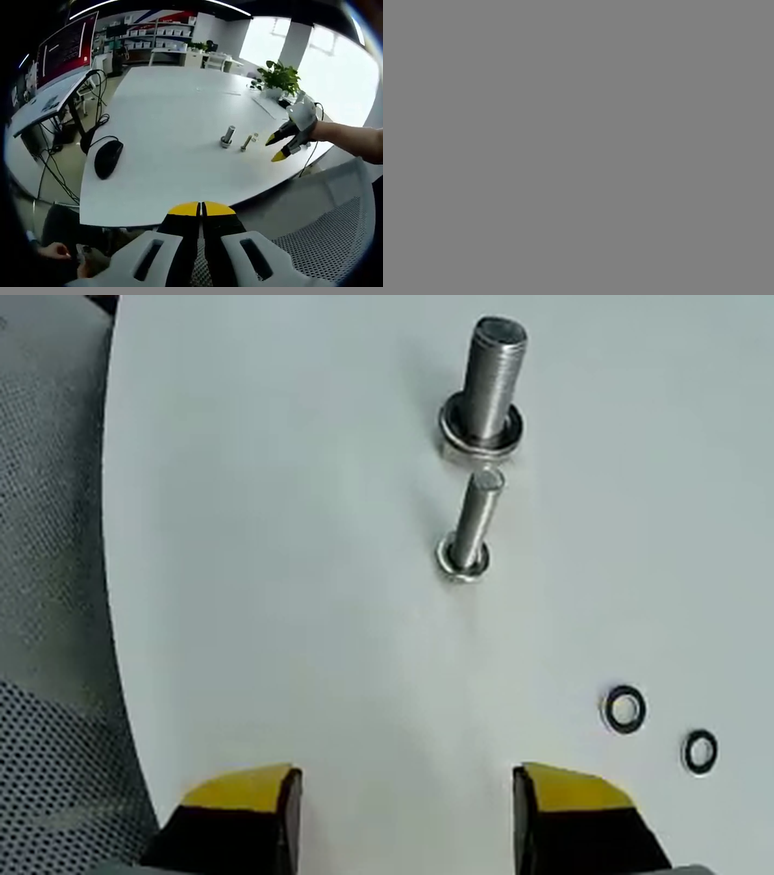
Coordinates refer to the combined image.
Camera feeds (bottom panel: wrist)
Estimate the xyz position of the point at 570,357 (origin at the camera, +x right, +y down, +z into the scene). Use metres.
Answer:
(0.105, -0.129, 0.224)

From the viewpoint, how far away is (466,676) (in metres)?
0.16

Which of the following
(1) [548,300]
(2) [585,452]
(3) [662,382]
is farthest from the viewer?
(1) [548,300]

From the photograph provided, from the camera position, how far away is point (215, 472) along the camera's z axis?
19.9 cm

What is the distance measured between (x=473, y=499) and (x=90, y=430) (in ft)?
0.83

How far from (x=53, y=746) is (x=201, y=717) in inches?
3.35

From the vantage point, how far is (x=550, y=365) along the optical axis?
0.22 meters

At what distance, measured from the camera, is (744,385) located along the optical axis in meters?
0.22

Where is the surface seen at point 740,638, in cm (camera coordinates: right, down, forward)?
(16.1, 2.6, 16.4)

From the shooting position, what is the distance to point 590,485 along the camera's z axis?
192 mm

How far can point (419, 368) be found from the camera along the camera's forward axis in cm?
22.0

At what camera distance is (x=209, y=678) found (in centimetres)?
16.6

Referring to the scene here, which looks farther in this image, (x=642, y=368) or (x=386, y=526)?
(x=642, y=368)

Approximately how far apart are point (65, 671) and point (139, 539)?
3.02 inches

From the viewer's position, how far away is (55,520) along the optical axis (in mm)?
200

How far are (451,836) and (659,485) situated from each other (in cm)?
18.2

